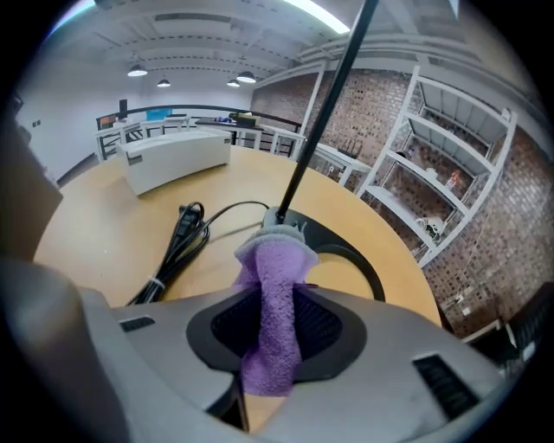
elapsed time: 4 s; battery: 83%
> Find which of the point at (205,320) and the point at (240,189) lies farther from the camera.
point at (240,189)
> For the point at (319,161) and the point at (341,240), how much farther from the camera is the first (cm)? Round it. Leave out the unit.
228
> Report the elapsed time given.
The elapsed time is 4 s.
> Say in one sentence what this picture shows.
A gripper holds a purple cloth above a round wooden-looking table in a room with a brick wall and white shelves.
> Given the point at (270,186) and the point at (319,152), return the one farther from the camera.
point at (319,152)
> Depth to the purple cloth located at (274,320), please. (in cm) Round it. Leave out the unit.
7
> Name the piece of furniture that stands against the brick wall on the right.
A white shelving unit
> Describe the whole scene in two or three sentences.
A fisheye view looks past a grey and black gripper at a light wooden-looking table with a white box, a bundled black cord and a black object with a tall pole on it. A purple cloth hangs at the gripper. Behind the table are white shelves, a brick wall, more tables and a white ceiling with hanging lamps.
